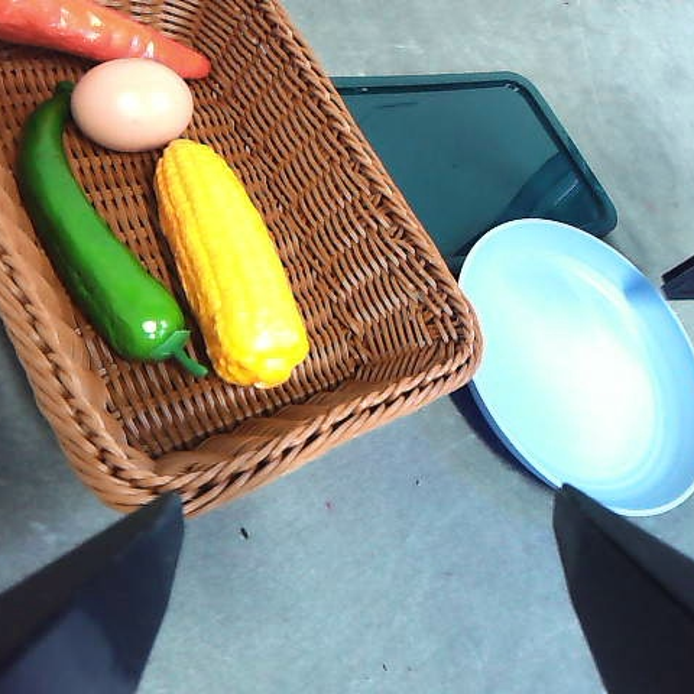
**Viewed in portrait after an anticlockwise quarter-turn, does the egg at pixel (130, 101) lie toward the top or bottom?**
bottom

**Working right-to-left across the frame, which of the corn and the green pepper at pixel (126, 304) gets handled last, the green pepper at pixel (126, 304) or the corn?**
the green pepper

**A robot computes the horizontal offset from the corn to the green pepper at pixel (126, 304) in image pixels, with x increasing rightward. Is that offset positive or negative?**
negative

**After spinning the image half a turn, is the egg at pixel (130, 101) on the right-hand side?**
yes

